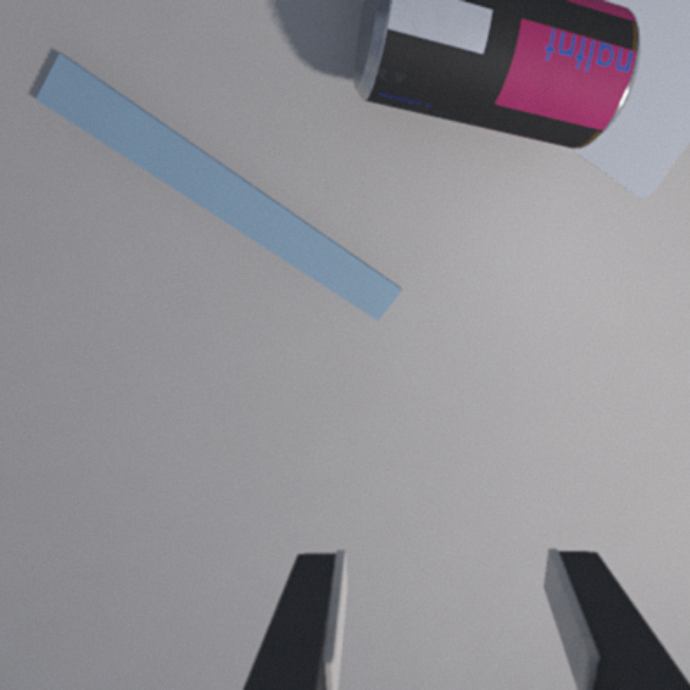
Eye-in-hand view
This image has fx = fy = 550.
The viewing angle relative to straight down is 26 deg.
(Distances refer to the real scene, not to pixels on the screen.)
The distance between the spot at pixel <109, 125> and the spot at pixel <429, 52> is 6.4 inches.
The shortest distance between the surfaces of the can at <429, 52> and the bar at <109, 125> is 2.9 inches.
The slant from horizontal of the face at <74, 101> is 0 deg.
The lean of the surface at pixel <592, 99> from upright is 71 deg.
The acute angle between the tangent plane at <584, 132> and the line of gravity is 40 deg.
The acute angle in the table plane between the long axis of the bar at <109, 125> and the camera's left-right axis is 36 deg.
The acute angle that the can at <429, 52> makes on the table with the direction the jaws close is 12 deg.
